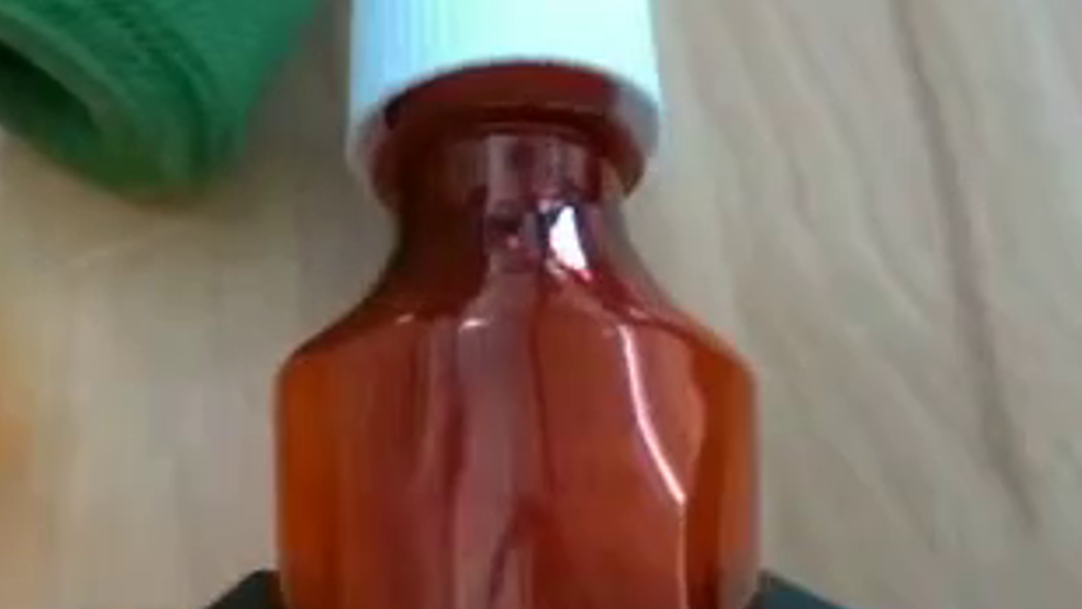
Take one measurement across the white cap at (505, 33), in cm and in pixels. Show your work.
Physical span: about 2.7 cm
Edges: (350, 45), (654, 23)
Span in pixels = sqrt((654 - 350)^2 + (45 - 23)^2) = 305 px
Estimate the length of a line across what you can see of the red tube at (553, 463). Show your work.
Physical span: about 3.9 cm
Edges: (278, 463), (754, 463)
Span in pixels = 754 - 278 = 476 px
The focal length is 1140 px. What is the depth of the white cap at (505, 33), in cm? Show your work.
Distance = focal length * physical span / span in pixels = 1140 * 2.7 / 305 = 10.1 cm
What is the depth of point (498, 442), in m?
0.08
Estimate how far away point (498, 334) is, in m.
0.09
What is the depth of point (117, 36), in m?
0.11
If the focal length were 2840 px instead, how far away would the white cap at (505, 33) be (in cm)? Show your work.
Distance = focal length * physical span / span in pixels = 2840 * 2.7 / 305 = 25.1 cm
